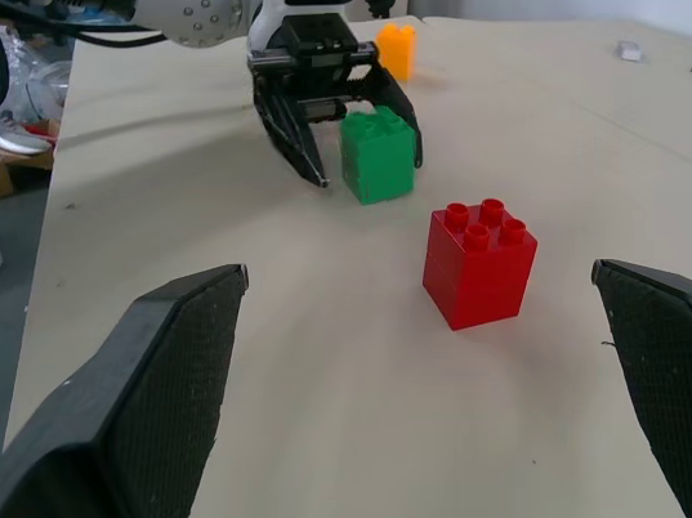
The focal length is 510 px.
Question: 20 mm wide hole, the red cube near 480,246 pass or not
Return a boolean.
Answer: false

